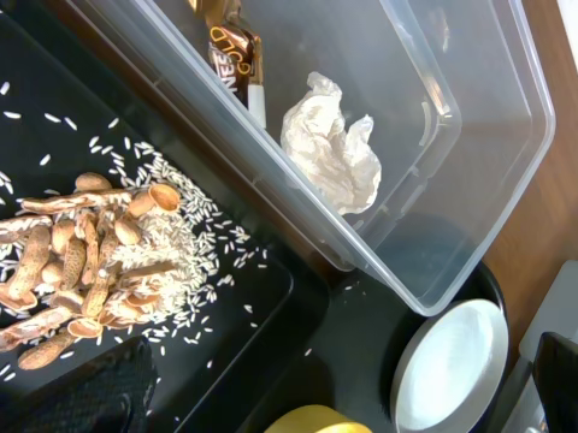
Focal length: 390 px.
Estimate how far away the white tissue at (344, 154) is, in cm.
24.5
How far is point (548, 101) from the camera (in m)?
0.287
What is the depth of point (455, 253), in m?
0.274
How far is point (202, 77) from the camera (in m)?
0.148
